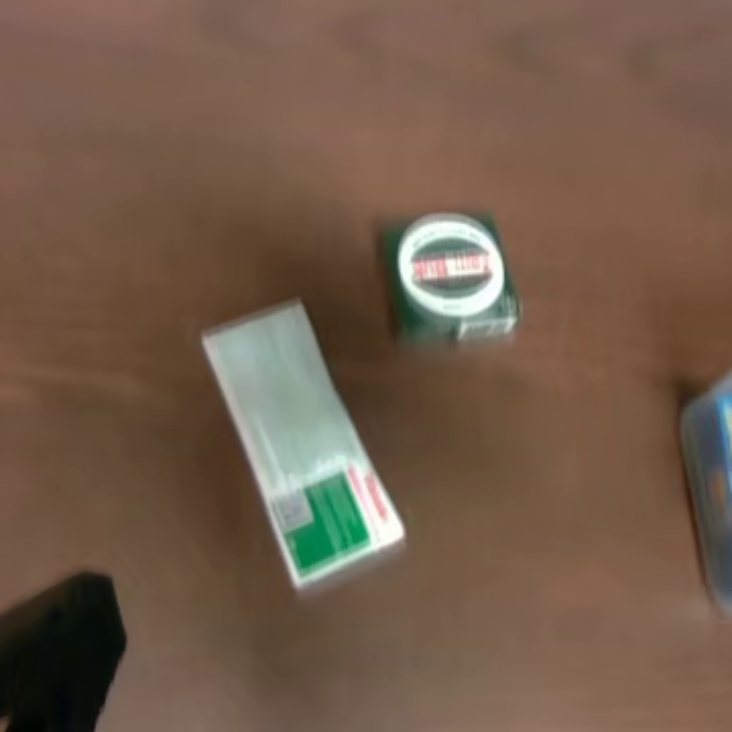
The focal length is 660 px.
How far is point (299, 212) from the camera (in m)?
0.37
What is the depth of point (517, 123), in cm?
41.8
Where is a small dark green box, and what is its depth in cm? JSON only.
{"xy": [442, 251], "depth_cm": 34.3}
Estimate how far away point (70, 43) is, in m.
0.38
